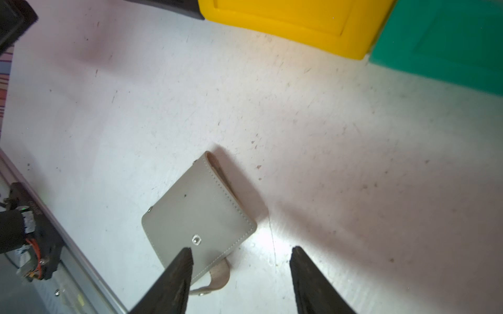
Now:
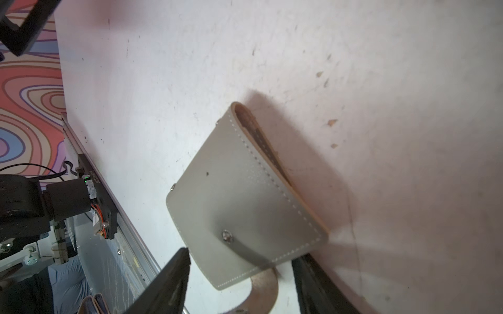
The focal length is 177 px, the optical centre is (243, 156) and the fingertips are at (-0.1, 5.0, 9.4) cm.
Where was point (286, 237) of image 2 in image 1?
[235, 231]
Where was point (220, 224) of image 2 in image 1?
[192, 232]
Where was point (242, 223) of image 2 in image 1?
[208, 229]
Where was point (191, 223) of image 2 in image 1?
[166, 236]
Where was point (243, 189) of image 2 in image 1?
[210, 204]
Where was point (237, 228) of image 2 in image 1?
[204, 233]
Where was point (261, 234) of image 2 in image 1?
[220, 234]
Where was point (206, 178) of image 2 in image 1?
[184, 198]
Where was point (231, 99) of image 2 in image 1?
[203, 148]
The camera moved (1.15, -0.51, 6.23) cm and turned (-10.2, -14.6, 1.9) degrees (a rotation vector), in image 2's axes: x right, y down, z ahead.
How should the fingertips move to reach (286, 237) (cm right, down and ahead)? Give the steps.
Same point in image 1: (235, 231)
Lens distortion: small, but non-square pixels can throw off triangulation
Depth by eye: about 8.0 cm
Right of the camera: about 2.0 cm
Down from the camera: about 3.4 cm
From the fingertips = (right, down, depth) - fingertips = (2.0, 3.4, 8.0) - (-0.1, 5.0, 9.4) = (2.1, -1.6, -1.4) cm
Between the fingers? no
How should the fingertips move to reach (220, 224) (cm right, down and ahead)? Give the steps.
Same point in image 1: (192, 232)
Lens distortion: small, but non-square pixels can throw off triangulation
Depth by eye: about 10.4 cm
Right of the camera: about -1.3 cm
Down from the camera: about 3.7 cm
From the fingertips = (right, down, depth) - fingertips = (-1.3, 3.7, 10.4) - (-0.1, 5.0, 9.4) = (-1.2, -1.3, 1.0) cm
Between the fingers? maybe
